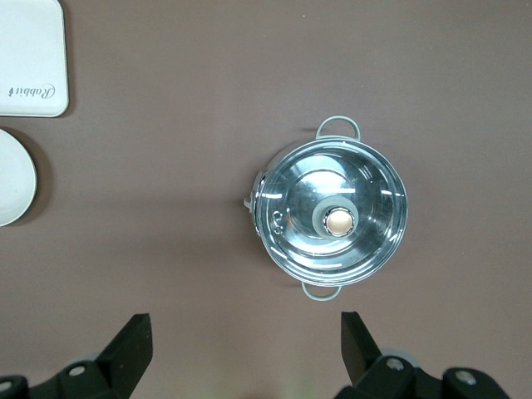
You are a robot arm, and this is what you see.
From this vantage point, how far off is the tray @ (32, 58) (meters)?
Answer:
0.597
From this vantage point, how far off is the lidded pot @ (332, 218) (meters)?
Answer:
0.461
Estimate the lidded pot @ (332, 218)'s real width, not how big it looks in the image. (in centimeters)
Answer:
23.9
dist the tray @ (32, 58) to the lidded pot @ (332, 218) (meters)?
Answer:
0.624
